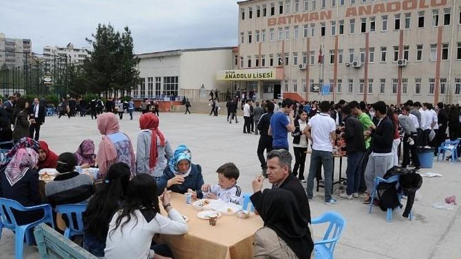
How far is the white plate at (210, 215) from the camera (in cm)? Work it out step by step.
Edges: (196, 215), (221, 215)
True size ≈ 23.9 cm
Size in pixels = 221 - 196 = 25 px
Focal length ≈ 380 px
Depth = focal length × true size / size in pixels = 380 × 23.9 / 25 = 363.3 cm
